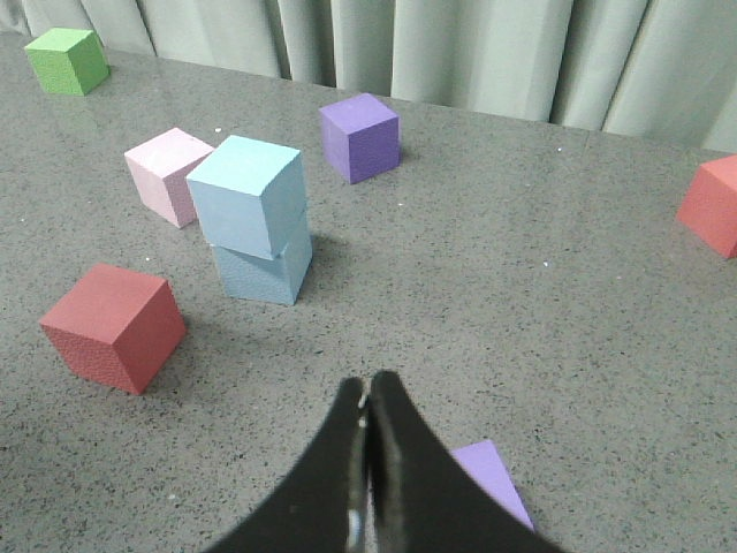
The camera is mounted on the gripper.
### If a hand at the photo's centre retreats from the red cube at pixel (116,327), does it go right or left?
Right.

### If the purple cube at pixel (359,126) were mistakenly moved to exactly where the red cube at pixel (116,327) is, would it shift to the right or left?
Left.

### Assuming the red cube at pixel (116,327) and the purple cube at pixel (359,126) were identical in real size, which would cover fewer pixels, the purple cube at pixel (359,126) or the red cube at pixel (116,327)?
The purple cube.

